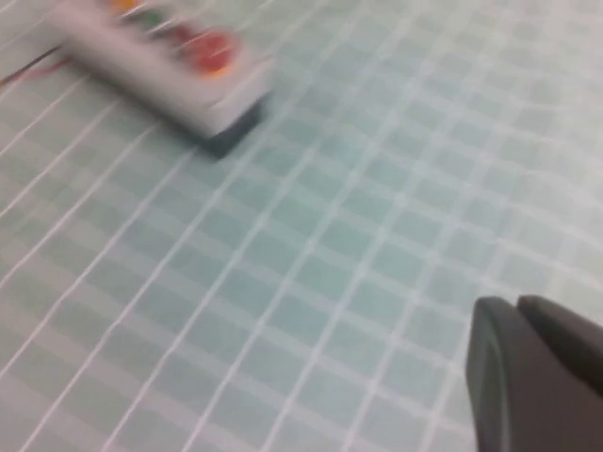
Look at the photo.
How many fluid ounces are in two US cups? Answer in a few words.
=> 16 fluid ounces
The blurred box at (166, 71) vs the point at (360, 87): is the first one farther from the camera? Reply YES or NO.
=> NO
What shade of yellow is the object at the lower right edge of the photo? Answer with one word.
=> Black
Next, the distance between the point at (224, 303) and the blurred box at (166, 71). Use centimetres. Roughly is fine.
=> 20 cm
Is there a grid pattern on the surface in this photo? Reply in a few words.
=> Yes, there is.
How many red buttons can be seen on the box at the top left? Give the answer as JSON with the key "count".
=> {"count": 1}
